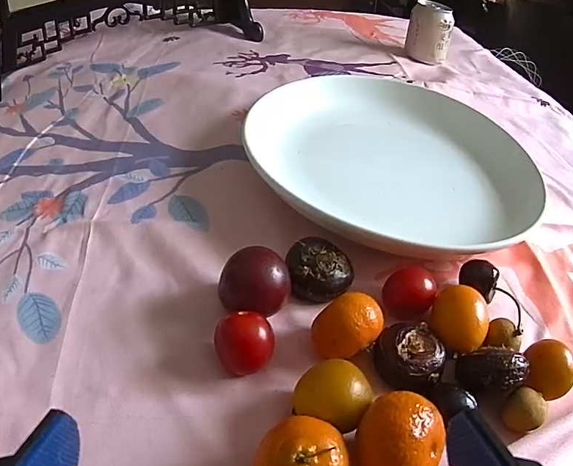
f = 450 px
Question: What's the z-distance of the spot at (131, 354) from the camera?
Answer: roughly 22.8 cm

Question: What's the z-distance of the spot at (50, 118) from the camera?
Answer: roughly 42.5 cm

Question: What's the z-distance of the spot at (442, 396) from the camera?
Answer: roughly 20.4 cm

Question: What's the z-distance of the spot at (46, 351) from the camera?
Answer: roughly 22.0 cm

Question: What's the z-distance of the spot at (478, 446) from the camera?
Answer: roughly 9.1 cm

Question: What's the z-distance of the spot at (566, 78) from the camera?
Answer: roughly 130.2 cm

